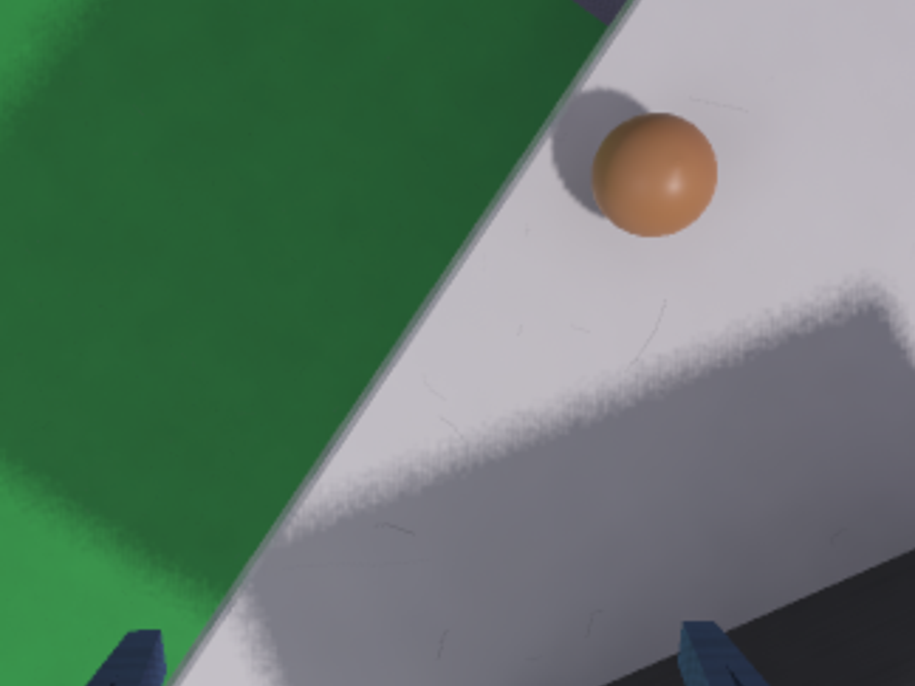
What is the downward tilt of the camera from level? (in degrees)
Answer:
80
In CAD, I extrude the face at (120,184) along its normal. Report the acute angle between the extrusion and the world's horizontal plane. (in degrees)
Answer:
90
